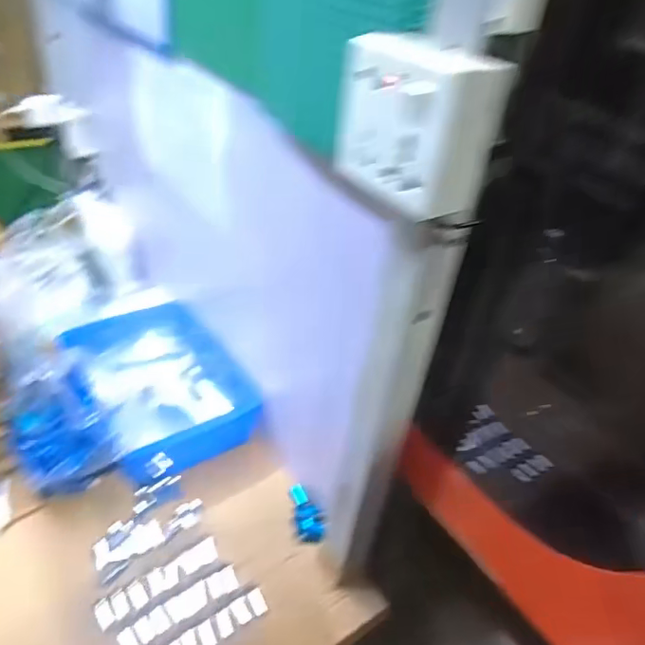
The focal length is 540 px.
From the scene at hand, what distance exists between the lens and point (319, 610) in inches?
26.08

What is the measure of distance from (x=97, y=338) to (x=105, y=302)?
0.637 ft

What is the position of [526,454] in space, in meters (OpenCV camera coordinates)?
(0.357, 0.231, 0.939)

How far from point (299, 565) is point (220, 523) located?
119 millimetres

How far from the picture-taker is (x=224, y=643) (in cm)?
60.9

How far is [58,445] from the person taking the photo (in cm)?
69.4

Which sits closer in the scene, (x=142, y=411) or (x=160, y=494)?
(x=160, y=494)

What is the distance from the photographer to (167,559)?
678 millimetres

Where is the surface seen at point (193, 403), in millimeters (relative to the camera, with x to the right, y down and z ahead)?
(-216, 136, 899)

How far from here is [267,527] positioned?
2.383ft

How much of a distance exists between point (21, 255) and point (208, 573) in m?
0.729

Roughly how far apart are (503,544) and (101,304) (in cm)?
85.6

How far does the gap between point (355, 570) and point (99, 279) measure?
0.785 metres

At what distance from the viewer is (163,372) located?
95.8 cm

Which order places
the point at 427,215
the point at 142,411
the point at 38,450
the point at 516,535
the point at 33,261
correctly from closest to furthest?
1. the point at 427,215
2. the point at 516,535
3. the point at 38,450
4. the point at 142,411
5. the point at 33,261

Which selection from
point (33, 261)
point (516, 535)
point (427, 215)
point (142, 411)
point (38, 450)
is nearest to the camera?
point (427, 215)

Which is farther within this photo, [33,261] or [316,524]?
[33,261]

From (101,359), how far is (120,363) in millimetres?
33

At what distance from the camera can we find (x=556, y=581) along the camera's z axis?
1.677 feet

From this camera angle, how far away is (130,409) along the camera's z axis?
88.3cm

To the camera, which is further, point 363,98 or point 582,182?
point 582,182

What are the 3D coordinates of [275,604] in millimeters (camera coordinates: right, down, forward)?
(-57, 343, 655)

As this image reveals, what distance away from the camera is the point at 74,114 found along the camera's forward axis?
45.27 inches
